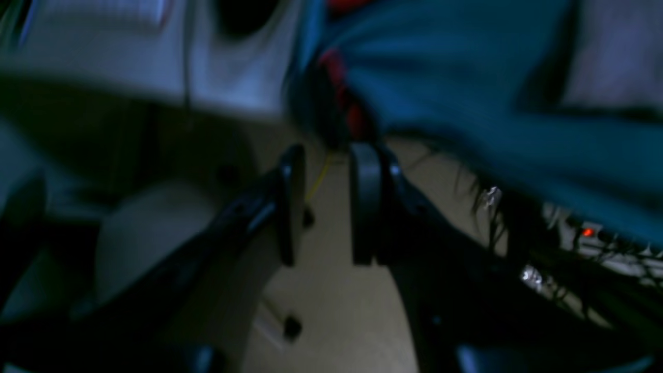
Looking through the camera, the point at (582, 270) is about 46 cm away.
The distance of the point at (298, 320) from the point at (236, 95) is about 102 cm.
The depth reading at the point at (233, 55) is 27 cm.
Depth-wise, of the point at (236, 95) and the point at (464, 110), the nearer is the point at (464, 110).
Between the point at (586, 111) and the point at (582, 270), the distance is 43 cm.
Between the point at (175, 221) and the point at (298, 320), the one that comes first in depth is the point at (175, 221).
